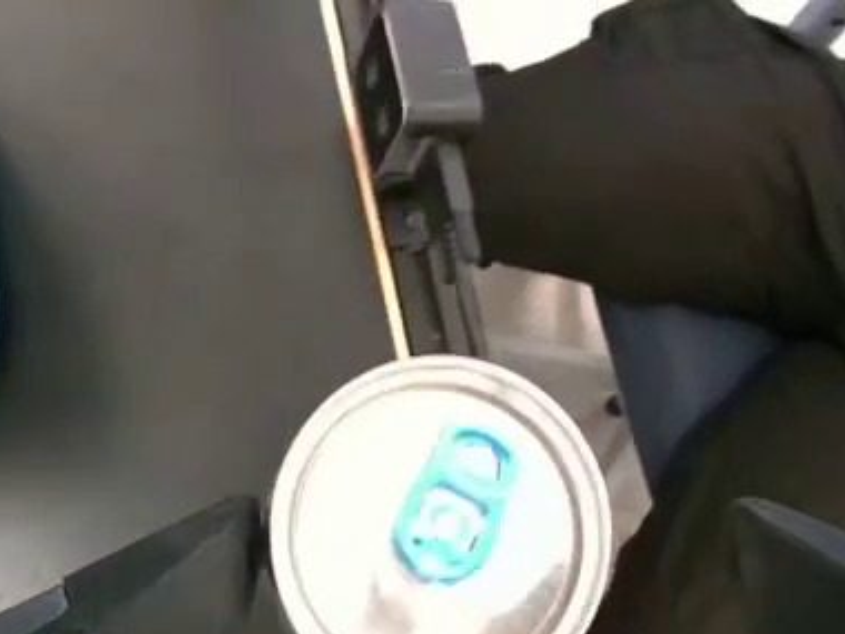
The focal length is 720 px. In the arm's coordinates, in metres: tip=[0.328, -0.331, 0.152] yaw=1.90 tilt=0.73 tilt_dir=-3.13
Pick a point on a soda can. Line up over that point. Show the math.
Soda can: pixel (436, 539)
Going straight down, the gripper lands at: (493, 533)
Error right in the picture: about -0.011 m
Error up in the picture: about -0.001 m
Picture right, in the arm's axes = (cos(yaw), sin(yaw)) = (cos(1.90), sin(1.90)) = (-0.323, 0.946)
Picture up, in the arm's axes = (-sin(yaw), cos(yaw)) = (-0.946, -0.323)
Move = error right * picture right + error up * picture up = -0.011 * (-0.323, 0.946) + (-0.001) * (-0.946, -0.323) = (0.004, -0.010) m
New position = tip + move = (0.328, -0.331) + (0.004, -0.010) = (0.332, -0.341) m
Distance to move = sqrt(0.004^2 + (-0.010)^2) = 0.011 m
Lined up already (within 0.02 m)? 0.011 < 0.02, so yes
